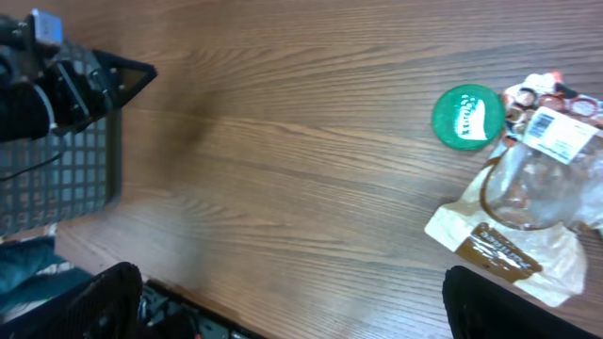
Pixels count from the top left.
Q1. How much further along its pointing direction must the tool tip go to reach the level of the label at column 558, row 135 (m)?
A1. 0.209

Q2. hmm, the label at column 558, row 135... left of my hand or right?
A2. right

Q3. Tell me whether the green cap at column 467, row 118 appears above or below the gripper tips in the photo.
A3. Above

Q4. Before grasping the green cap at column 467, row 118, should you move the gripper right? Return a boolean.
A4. True

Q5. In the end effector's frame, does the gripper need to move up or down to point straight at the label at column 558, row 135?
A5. down

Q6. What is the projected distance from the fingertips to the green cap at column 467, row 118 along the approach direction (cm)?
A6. 22.2

